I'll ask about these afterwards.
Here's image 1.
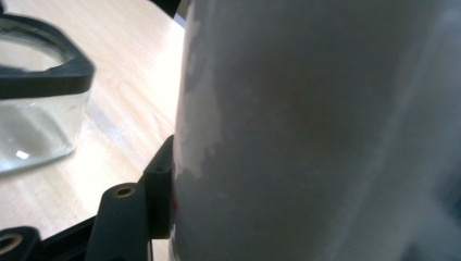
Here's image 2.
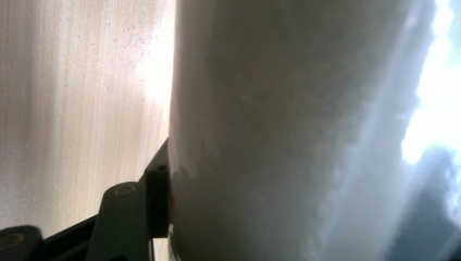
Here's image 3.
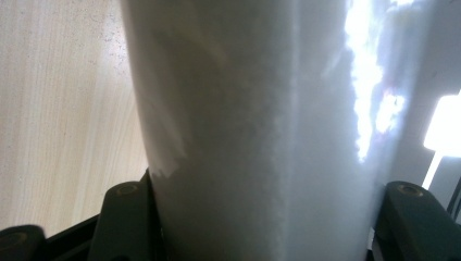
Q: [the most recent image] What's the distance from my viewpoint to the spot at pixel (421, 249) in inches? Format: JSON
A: {"value_in": 2.1}
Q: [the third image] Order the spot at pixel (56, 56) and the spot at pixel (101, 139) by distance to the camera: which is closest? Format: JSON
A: {"value": "spot at pixel (56, 56)"}
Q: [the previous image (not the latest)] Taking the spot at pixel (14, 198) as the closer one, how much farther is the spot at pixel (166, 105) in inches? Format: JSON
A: {"value_in": 5.1}
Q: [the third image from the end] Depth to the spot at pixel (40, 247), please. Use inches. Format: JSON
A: {"value_in": 2.2}
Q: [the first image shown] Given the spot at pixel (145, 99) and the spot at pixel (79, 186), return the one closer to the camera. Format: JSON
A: {"value": "spot at pixel (79, 186)"}
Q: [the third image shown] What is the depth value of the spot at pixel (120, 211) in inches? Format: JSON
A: {"value_in": 2.6}
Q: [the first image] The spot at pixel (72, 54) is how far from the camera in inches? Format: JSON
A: {"value_in": 6.2}
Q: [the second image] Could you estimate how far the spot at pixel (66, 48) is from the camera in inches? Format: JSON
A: {"value_in": 5.4}
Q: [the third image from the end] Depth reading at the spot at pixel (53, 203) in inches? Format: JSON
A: {"value_in": 6.5}
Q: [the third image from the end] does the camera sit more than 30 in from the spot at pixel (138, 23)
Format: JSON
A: {"value": false}
